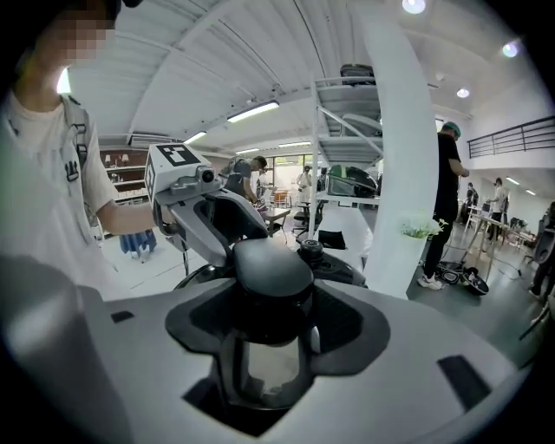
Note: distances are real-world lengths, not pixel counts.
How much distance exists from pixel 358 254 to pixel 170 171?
3.660 feet

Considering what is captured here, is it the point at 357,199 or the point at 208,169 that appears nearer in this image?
the point at 208,169

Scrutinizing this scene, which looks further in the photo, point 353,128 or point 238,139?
point 238,139

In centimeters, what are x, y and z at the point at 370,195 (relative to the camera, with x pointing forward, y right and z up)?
(85.5, 70.7, 16.4)

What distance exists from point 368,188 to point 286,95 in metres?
2.462

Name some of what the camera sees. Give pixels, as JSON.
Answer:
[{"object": "white column", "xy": [403, 173]}]

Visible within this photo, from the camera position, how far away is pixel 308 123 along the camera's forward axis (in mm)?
3236

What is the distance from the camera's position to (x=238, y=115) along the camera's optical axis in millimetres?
2190

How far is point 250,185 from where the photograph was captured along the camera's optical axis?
187.4 cm

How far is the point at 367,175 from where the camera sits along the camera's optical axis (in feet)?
2.734

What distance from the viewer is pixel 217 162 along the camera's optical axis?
5335 mm

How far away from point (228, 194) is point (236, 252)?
0.112m

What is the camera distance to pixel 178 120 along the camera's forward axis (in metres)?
2.506

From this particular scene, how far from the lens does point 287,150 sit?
5.125 metres

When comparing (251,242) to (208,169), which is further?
(208,169)

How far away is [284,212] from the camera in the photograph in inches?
83.05

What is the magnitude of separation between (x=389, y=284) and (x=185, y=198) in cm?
96.7

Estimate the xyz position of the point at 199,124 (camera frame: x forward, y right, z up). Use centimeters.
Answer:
(295.8, -221.3, 265.9)
